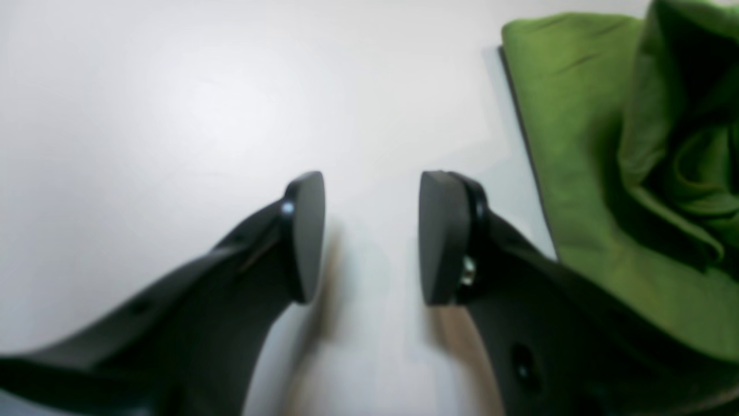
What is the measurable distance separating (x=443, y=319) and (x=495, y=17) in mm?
159

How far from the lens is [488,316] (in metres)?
0.09

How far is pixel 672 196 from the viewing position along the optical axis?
0.14 metres

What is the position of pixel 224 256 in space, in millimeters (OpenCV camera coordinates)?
(-34, 10, 70)

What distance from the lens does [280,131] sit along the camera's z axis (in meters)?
0.14

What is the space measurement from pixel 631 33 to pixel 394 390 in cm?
22.2

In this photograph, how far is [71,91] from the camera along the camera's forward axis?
0.13 metres

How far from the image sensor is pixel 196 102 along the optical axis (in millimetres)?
139

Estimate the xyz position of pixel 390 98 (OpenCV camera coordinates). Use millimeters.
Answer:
(7, -55, 153)

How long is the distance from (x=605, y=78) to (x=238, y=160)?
19.0 centimetres

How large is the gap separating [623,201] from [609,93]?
5.8cm

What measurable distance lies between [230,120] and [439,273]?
0.374ft

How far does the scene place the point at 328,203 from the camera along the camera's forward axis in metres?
0.14

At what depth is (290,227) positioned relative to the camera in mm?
82

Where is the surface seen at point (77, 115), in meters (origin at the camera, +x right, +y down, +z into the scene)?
(-0.127, -0.040, 0.131)

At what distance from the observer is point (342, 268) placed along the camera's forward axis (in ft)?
0.45

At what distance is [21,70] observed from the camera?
13.0 centimetres

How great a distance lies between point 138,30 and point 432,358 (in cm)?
19.7
